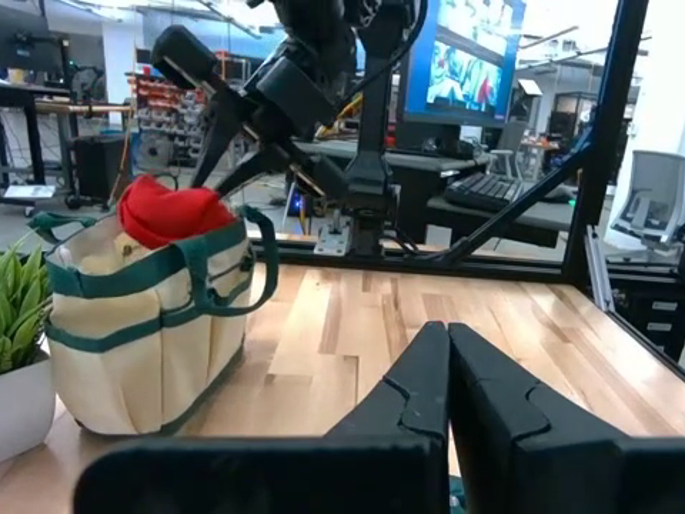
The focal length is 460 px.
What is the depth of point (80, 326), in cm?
28.2
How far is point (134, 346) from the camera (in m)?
0.300
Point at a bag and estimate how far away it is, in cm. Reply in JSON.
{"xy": [146, 321], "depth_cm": 29.9}
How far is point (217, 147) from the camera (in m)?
0.383
